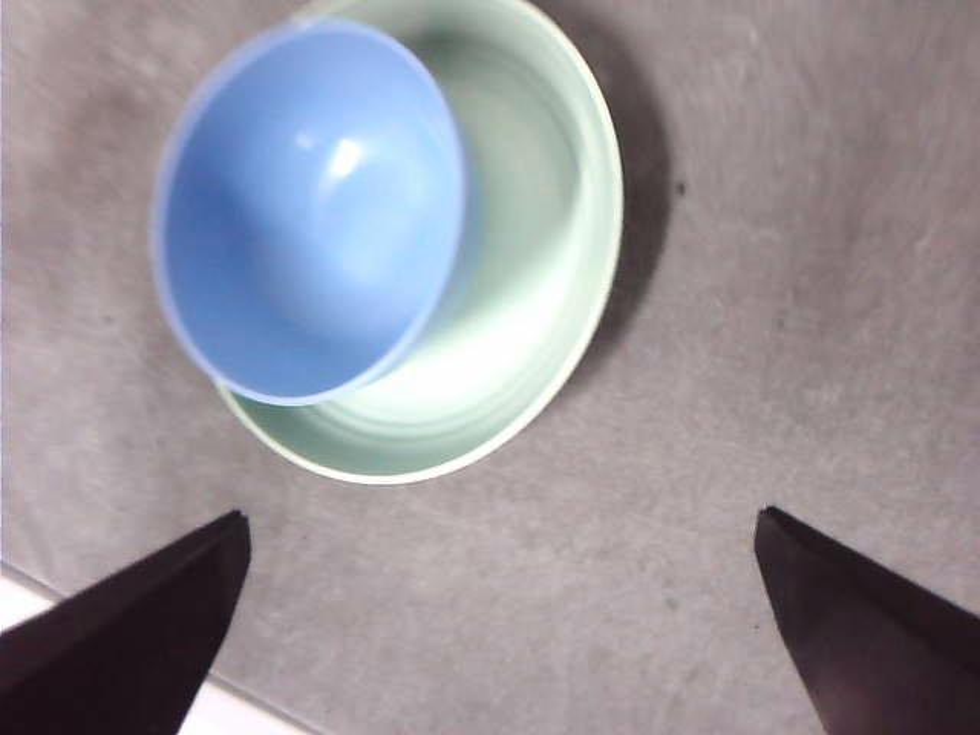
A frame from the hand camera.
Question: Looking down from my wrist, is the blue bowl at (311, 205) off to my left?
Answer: yes

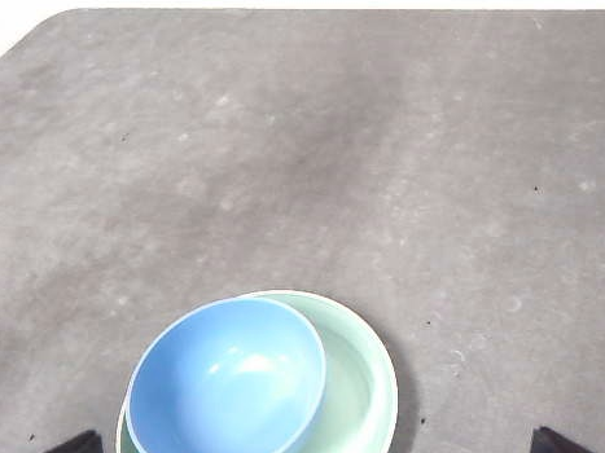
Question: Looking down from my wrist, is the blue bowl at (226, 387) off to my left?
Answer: yes

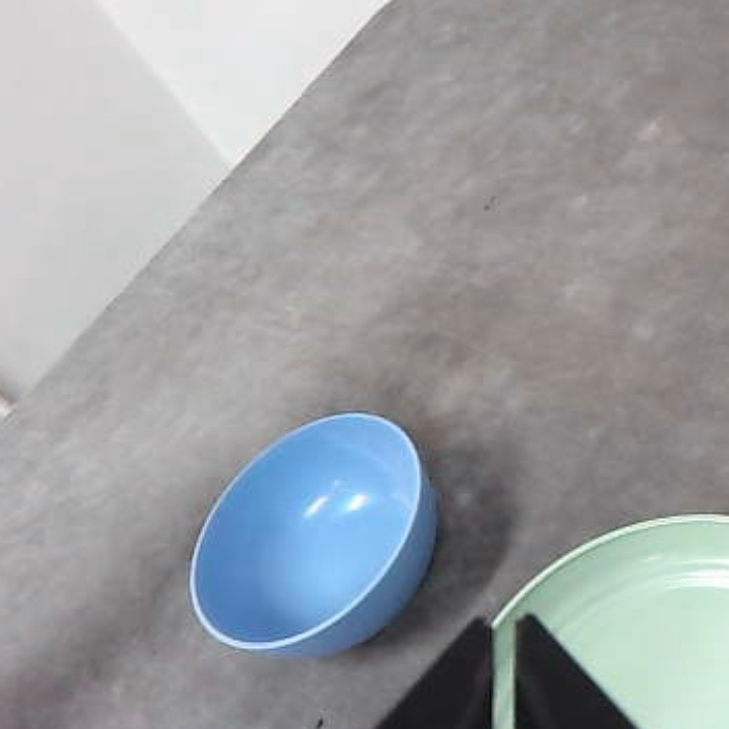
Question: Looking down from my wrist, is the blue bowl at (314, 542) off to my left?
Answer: yes

